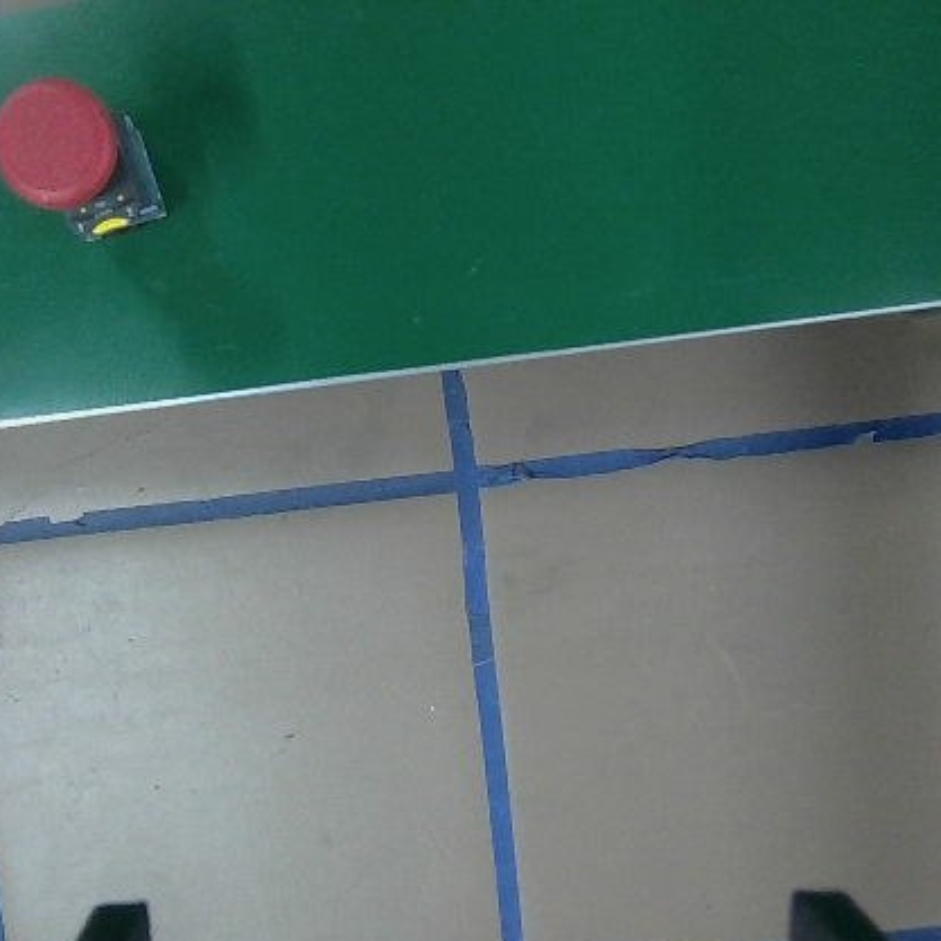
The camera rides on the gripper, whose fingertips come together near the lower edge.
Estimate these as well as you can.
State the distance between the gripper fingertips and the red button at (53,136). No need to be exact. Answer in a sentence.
From the fingertips, the distance to the red button at (53,136) comes to 28 centimetres.
